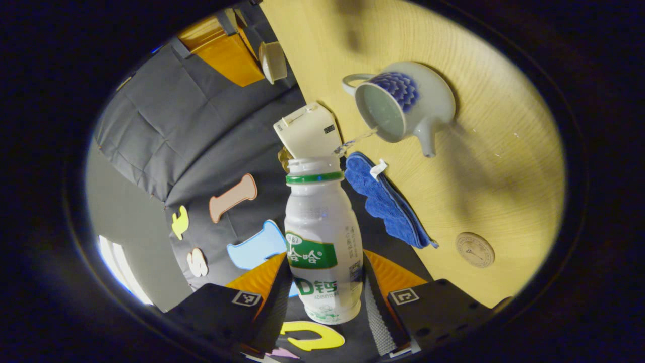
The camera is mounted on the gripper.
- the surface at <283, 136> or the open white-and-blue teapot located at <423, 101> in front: The open white-and-blue teapot located at <423, 101>.
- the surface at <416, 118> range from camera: 10 cm.
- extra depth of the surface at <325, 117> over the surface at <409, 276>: 34 cm.
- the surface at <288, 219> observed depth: 10 cm.
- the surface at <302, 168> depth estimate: 10 cm.
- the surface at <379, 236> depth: 53 cm.
